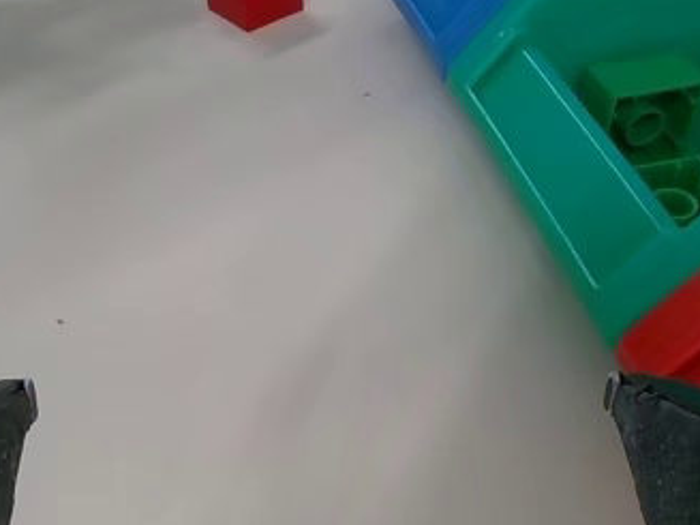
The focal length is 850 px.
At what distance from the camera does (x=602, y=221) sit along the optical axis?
222 millimetres

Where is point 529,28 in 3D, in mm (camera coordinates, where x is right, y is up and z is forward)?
(53, 69, 264)

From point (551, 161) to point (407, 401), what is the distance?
77 millimetres

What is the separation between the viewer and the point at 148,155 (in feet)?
1.02

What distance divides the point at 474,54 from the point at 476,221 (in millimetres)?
52

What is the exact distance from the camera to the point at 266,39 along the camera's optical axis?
1.221 ft

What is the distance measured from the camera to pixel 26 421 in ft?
0.31

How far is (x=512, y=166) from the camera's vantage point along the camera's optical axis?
24.8 centimetres

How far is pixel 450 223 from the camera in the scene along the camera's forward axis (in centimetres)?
28.1

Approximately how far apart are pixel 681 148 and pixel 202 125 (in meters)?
0.17

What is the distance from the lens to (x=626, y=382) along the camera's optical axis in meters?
0.10

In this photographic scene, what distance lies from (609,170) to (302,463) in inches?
4.31

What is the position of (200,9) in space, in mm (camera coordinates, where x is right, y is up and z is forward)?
(-68, 114, 389)

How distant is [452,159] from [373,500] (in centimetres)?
14.0

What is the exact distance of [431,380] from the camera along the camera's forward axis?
235mm

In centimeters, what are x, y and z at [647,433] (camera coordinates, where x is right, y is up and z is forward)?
(3.3, -1.9, 9.5)

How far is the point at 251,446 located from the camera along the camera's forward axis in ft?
0.72
